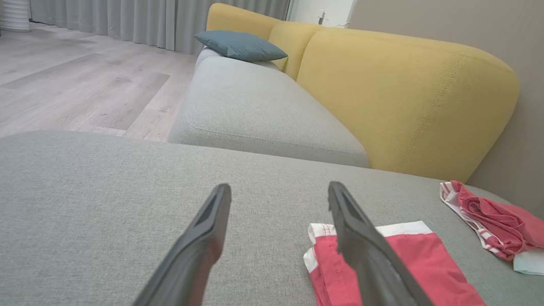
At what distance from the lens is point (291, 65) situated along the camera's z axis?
1.73 meters

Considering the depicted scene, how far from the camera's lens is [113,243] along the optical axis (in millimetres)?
217

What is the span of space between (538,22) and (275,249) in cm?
96.8

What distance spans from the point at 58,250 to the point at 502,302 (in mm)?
456

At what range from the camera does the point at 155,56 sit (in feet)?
9.11

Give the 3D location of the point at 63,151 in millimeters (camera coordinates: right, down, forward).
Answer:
(-284, -2, 336)

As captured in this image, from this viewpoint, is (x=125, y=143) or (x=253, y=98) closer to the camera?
(x=125, y=143)

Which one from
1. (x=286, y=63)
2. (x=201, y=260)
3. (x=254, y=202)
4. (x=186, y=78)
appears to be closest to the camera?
(x=201, y=260)

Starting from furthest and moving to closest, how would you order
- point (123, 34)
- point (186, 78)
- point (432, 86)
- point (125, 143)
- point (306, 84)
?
1. point (123, 34)
2. point (186, 78)
3. point (306, 84)
4. point (432, 86)
5. point (125, 143)

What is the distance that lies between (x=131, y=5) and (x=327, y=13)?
8.093 ft

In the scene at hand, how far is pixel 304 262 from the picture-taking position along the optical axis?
0.24 metres

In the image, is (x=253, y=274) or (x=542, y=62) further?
(x=542, y=62)

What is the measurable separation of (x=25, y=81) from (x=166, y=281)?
1953 millimetres

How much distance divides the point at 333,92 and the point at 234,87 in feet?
1.53

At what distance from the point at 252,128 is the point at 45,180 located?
0.43 meters

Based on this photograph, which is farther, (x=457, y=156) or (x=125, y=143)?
(x=457, y=156)

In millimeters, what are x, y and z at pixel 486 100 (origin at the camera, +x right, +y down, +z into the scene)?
(553, -136, 615)

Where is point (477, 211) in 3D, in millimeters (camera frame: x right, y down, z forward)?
(325, 92, 370)

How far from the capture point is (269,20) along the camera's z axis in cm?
264.6

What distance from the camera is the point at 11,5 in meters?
2.23

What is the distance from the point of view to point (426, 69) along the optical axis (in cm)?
64.7

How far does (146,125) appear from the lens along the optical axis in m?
1.26

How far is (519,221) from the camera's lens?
327mm
